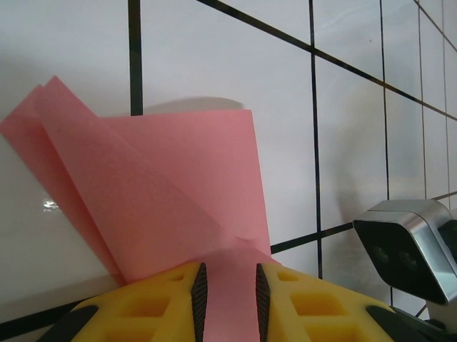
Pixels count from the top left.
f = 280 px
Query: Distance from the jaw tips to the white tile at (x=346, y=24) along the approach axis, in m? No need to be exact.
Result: 0.13 m.
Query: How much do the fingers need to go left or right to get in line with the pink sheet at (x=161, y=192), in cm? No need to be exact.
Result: 2 cm to the left.
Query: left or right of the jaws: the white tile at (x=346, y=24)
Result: Right.
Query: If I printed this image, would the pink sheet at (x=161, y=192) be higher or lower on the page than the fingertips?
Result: Higher.
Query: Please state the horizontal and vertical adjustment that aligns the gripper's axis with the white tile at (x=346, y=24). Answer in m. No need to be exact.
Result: 0.07 m to the right / 0.08 m up.
